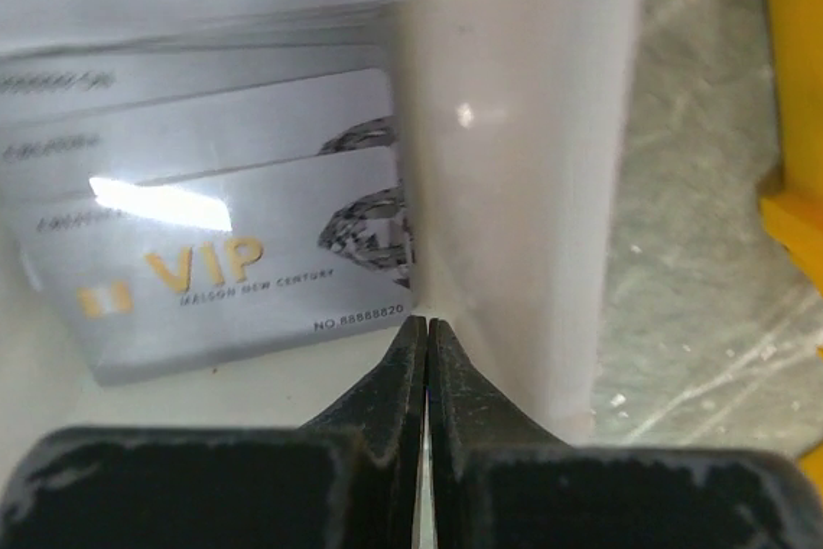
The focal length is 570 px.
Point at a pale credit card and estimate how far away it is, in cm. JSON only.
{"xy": [208, 270], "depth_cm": 15.0}
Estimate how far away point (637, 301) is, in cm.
19.7
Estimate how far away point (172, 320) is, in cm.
15.3
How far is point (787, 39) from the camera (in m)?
0.147
